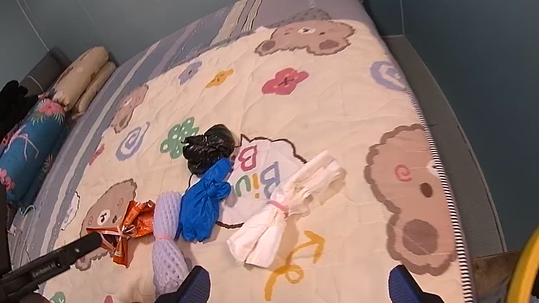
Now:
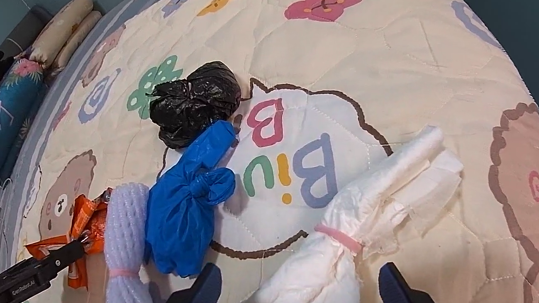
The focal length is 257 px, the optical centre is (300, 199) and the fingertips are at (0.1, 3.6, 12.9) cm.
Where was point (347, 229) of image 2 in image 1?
[278, 199]
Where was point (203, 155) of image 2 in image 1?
[214, 176]
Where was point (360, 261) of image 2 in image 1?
[287, 216]
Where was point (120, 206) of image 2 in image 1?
[165, 202]
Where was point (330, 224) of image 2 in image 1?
[271, 199]
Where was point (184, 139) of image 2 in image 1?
[203, 168]
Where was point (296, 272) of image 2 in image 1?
[255, 219]
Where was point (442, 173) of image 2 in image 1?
[328, 171]
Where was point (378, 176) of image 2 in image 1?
[293, 175]
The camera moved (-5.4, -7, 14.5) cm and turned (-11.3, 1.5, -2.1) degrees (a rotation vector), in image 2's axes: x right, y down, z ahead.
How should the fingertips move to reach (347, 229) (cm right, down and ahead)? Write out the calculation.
Same point in image 1: (278, 199)
Lens distortion: small
Corrected for the turn = (278, 199) rotated by (11.3, -1.5, 2.1) degrees = (272, 147)
Disparity in y = 147 − 229 = -82 px
Pixels from centre = 147 − 199 = -52 px
Depth = (focal length × move down − pixels from centre × move ahead) / disparity = (257 × (-7) − (-52) × 14.5) / (-82) = (-1799 − (-754)) / (-82) = -1045 / (-82) = 12.7 cm
Right of the camera = (x − centre x) × depth / focal length = (347 − 300) × 12.7 / 257 = 2.3 cm
Down from the camera = (y − centre y) × depth / focal length = (229 − 199) × 12.7 / 257 = 1.5 cm
From the fingertips = (right, down, depth) − fingertips = (2.3, 1.5, 12.7) − (0.1, 3.6, 12.9) = (2.2, -2.1, -0.2) cm
Between the fingers? no
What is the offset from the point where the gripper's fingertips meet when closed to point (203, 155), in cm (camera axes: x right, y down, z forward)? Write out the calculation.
Same point in image 1: (214, 176)
Lens distortion: small
Corrected for the turn = (214, 176) rotated by (11.3, -1.5, 2.1) degrees = (205, 119)
Disparity in y = 119 − 155 = -36 px
Pixels from centre = 119 − 199 = -80 px
Depth = (focal length × move down − pixels from centre × move ahead) / disparity = (257 × (-7) − (-80) × 14.5) / (-36) = (-1799 − (-1160)) / (-36) = -639 / (-36) = 17.8 cm
Right of the camera ≈ -7.2 cm
Down from the camera ≈ -3.2 cm
From the fingertips = (right, down, depth) − fingertips = (-7.2, -3.2, 17.8) − (0.1, 3.6, 12.9) = (-7.3, -6.8, 4.9) cm
Between the fingers? no
